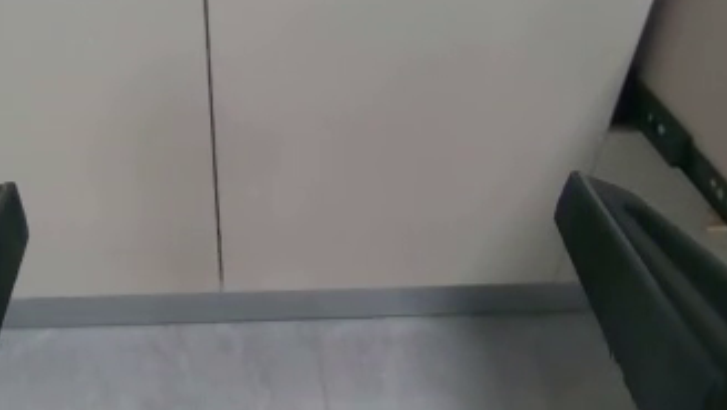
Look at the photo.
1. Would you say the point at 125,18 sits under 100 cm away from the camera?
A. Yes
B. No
A.
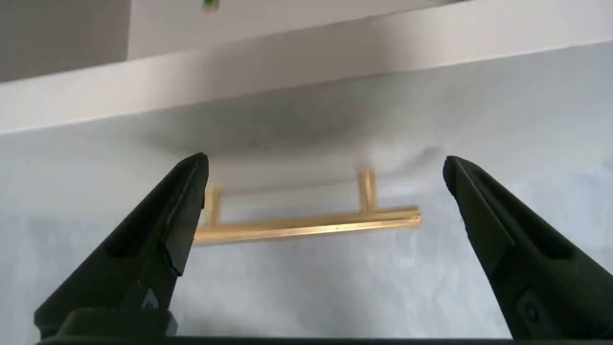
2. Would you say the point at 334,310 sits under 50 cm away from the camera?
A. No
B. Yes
B.
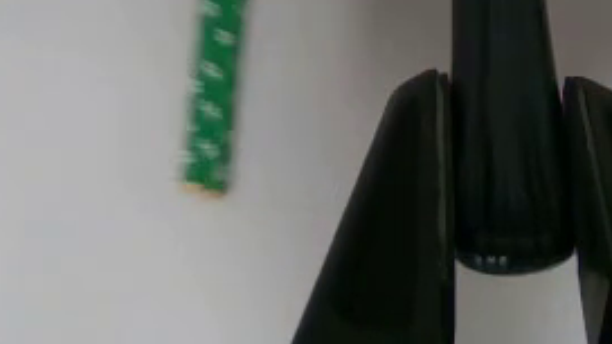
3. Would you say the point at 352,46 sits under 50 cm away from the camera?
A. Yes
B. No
A.
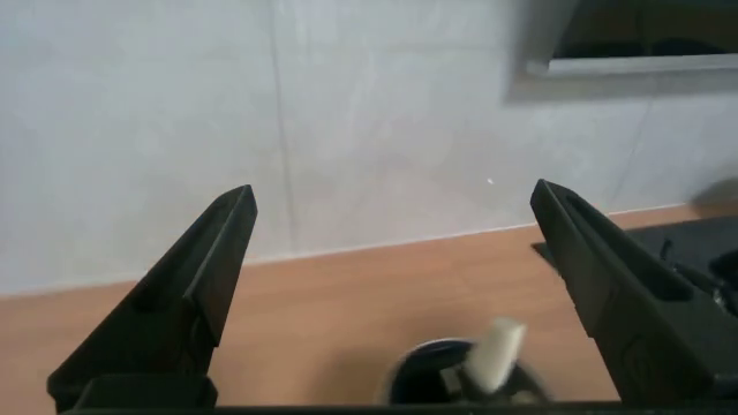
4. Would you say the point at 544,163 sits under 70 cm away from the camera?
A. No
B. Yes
A.
